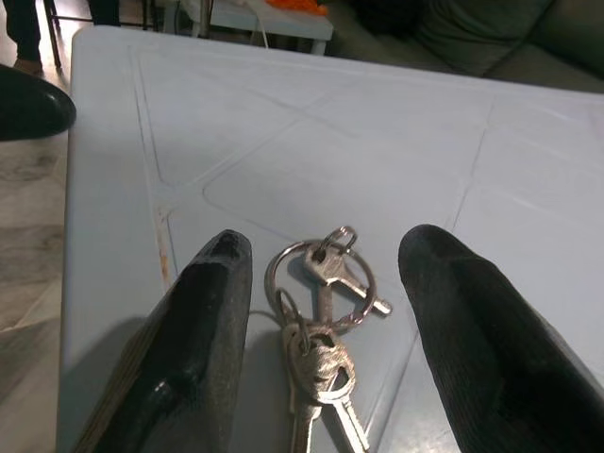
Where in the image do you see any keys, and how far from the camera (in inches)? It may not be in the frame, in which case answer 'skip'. (316, 329), 5 inches
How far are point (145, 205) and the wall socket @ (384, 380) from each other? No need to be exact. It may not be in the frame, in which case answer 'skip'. skip
